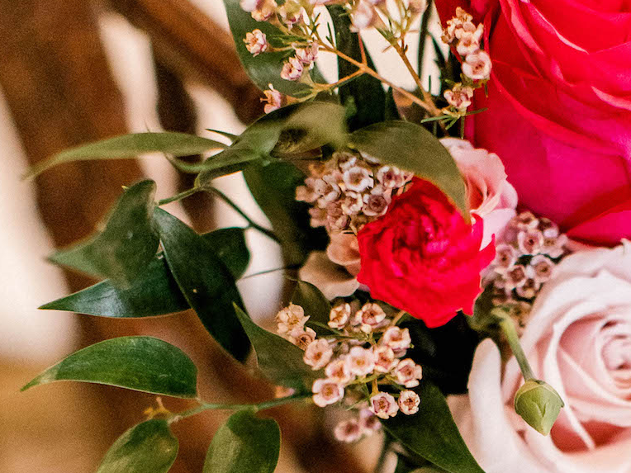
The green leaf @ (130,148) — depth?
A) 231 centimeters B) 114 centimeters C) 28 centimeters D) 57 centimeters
D
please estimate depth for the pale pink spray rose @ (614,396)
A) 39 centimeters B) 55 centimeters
B
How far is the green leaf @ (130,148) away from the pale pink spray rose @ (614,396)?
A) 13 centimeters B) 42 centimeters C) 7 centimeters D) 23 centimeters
A
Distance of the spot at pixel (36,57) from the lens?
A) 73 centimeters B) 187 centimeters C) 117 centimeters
A
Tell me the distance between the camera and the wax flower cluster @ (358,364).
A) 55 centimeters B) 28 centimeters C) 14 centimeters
A
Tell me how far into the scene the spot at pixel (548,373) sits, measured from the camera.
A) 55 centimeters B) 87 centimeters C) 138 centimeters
A
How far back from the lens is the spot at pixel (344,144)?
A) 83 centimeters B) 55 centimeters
B
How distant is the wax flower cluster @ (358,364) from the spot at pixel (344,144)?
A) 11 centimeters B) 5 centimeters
B
